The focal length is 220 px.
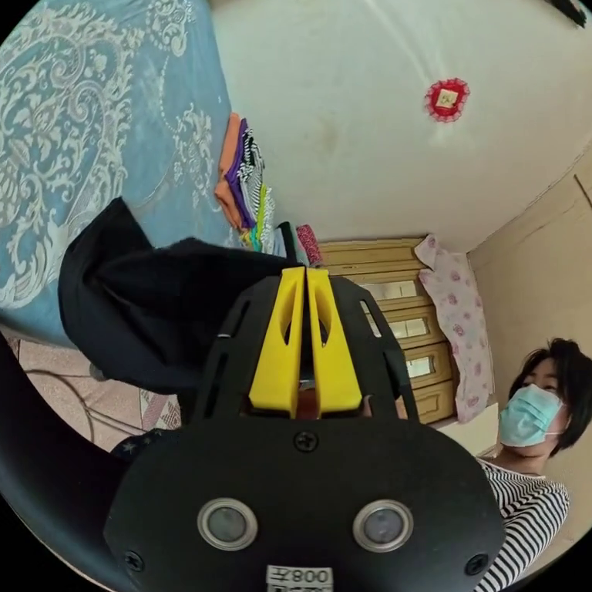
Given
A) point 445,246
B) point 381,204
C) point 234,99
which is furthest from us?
point 445,246

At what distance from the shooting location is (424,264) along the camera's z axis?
202.0 cm

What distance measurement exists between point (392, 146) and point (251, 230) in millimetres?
982

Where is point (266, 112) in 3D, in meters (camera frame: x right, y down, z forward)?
(-0.154, -0.867, 0.799)

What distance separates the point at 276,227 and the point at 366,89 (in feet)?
3.919

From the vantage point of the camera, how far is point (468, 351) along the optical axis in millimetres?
1645

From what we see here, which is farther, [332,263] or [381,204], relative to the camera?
[332,263]

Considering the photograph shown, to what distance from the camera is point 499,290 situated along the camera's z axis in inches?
84.29

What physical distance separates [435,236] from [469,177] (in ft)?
3.472

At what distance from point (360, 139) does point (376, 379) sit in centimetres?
132.8

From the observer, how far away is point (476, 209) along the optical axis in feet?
5.329

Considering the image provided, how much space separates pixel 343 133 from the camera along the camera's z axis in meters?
0.950

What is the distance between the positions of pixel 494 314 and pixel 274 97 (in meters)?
3.514

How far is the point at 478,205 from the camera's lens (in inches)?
61.45

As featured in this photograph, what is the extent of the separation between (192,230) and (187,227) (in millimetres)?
27

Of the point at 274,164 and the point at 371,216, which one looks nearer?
the point at 274,164

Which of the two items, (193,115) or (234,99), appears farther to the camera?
(234,99)

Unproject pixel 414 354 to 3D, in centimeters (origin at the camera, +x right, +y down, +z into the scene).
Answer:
(112.3, 57.5, 185.2)

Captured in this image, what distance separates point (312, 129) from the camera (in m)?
0.916

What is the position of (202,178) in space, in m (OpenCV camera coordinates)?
(-0.301, -0.364, 0.585)

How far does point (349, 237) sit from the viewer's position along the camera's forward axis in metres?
2.118

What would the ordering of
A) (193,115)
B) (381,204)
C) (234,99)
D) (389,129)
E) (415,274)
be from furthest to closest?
1. (415,274)
2. (381,204)
3. (389,129)
4. (234,99)
5. (193,115)

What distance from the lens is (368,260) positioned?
2.041 metres
